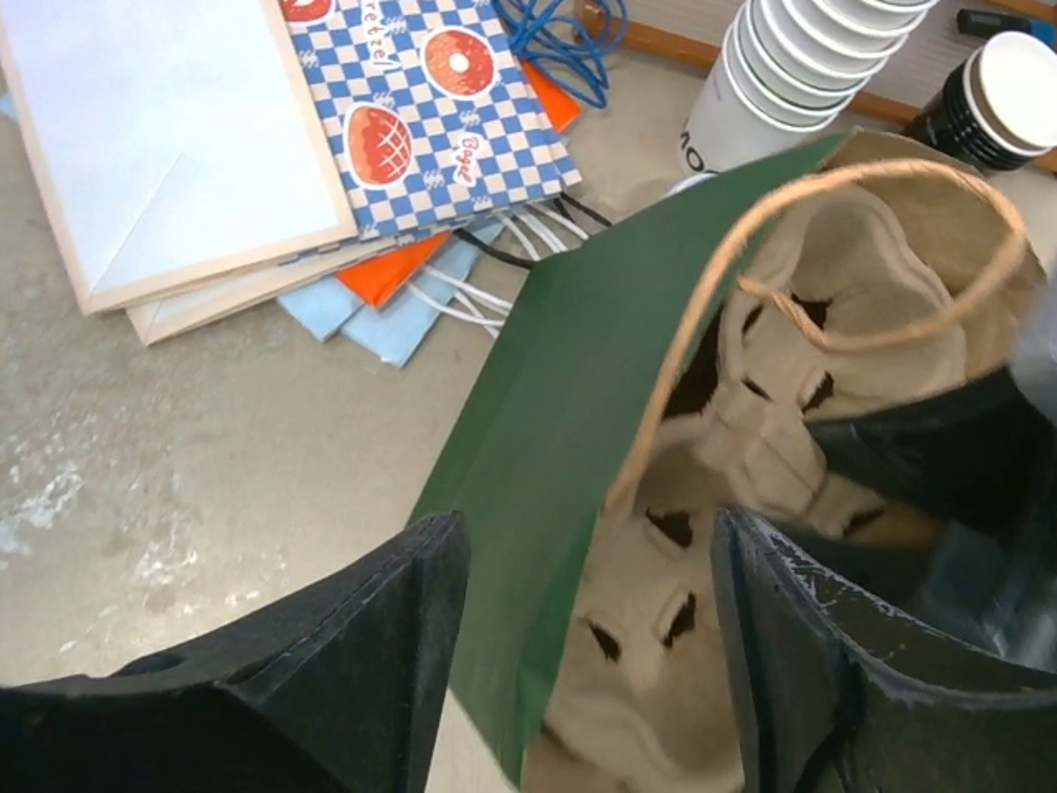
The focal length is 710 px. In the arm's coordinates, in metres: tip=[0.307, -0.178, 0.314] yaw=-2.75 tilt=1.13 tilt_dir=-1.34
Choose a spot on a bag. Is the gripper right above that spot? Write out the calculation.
Bag: pixel (568, 463)
Where the gripper would land: (542, 541)
Gap right in the picture ≈ 0.009 m
Gap up in the picture ≈ 0.023 m
Picture right, in the arm's axes = (cos(yaw), sin(yaw)) = (cos(-2.75), sin(-2.75)) = (-0.924, -0.382)
Picture up, in the arm's axes = (-sin(yaw), cos(yaw)) = (0.382, -0.924)
Move = gap right · picture right + gap up · picture up = 0.009 · (-0.924, -0.382) + 0.023 · (0.382, -0.924) = (0.000, -0.025) m
Goal = tip + move = (0.307, -0.178) + (0.000, -0.025) = (0.307, -0.203) m
Distance to move = √(0.000² + (-0.025)²) = 0.025 m
Lined up (within 0.02 m)? 0.025 ≥ 0.02, so no
